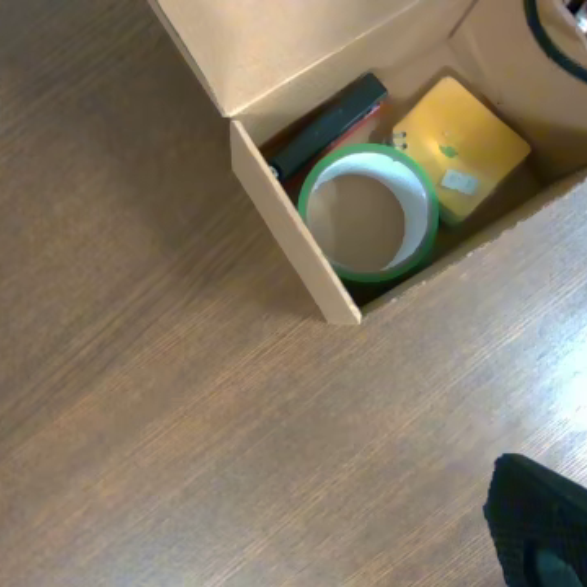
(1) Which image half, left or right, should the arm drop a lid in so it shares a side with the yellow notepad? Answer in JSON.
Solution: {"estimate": "right"}
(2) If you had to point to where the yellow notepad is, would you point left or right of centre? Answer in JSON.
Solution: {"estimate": "right"}
